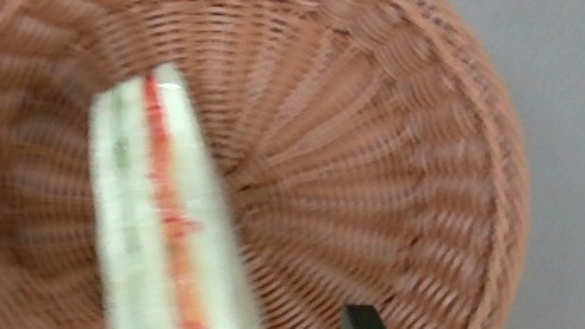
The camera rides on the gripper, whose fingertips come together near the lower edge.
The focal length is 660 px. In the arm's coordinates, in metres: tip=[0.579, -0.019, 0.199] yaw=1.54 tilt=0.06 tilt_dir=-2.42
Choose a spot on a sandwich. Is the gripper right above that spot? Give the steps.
Sandwich: pixel (168, 245)
Going straight down, the gripper lands at: (182, 193)
Offset right in the picture ~ -0.005 m
Offset up in the picture ~ -0.018 m
Picture right, in the arm's axes = (cos(yaw), sin(yaw)) = (cos(1.54), sin(1.54)) = (0.031, 1.000)
Picture up, in the arm's axes = (-sin(yaw), cos(yaw)) = (-1.000, 0.031)
Move = offset right * picture right + offset up * picture up = -0.005 * (0.031, 1.000) + (-0.018) * (-1.000, 0.031) = (0.018, -0.006) m
Goal = tip + move = (0.579, -0.019) + (0.018, -0.006) = (0.597, -0.025) m
Distance to move = sqrt(0.018**2 + (-0.006)**2) = 0.019 m
Lined up (within 0.02 m)? 0.019 < 0.02, so yes
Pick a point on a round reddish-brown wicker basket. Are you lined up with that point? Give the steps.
Round reddish-brown wicker basket: pixel (385, 148)
Going straight down, the gripper lands at: (182, 193)
Offset right in the picture ~ 0.101 m
Offset up in the picture ~ 0.006 m
Picture right, in the arm's axes = (cos(yaw), sin(yaw)) = (cos(1.54), sin(1.54)) = (0.031, 1.000)
Picture up, in the arm's axes = (-sin(yaw), cos(yaw)) = (-1.000, 0.031)
Move = offset right * picture right + offset up * picture up = 0.101 * (0.031, 1.000) + 0.006 * (-1.000, 0.031) = (-0.003, 0.101) m
Goal = tip + move = (0.579, -0.019) + (-0.003, 0.101) = (0.576, 0.082) m
Distance to move = sqrt((-0.003)**2 + 0.101**2) = 0.101 m
Lined up (within 0.02 m)? 0.101 >= 0.02, so no
